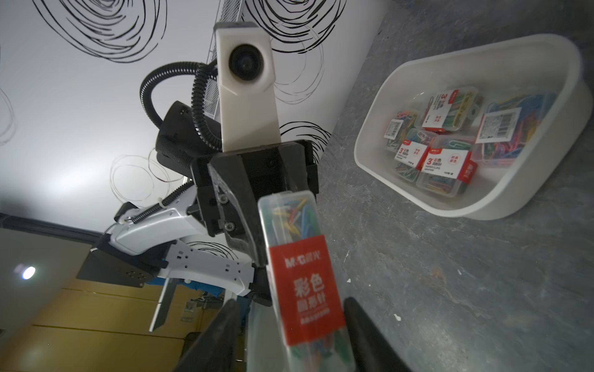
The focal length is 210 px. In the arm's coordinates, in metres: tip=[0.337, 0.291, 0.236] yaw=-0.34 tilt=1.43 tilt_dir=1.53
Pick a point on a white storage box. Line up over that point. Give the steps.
White storage box: at (482, 206)
Where the gripper would land: (554, 349)
Error right in the image ~ 0.038 m, after correcting for the viewing angle (in raw pixels, the point is left of the landing spot)
Error up in the image ~ 0.082 m
Image right, in the arm's axes = (cos(yaw), sin(yaw)) = (cos(-0.34), sin(-0.34)) = (0.943, -0.333)
Image up, in the arm's axes = (-sin(yaw), cos(yaw)) = (0.333, 0.943)
Move = error right * image right + error up * image up = 0.038 * (0.943, -0.333) + 0.082 * (0.333, 0.943) = (0.063, 0.065) m
New position = tip + move = (0.337, 0.291) + (0.063, 0.065) = (0.400, 0.356) m
Distance to move = sqrt(0.063**2 + 0.065**2) = 0.091 m
Lined up before moving (within 0.02 m)? 0.091 >= 0.02, so no
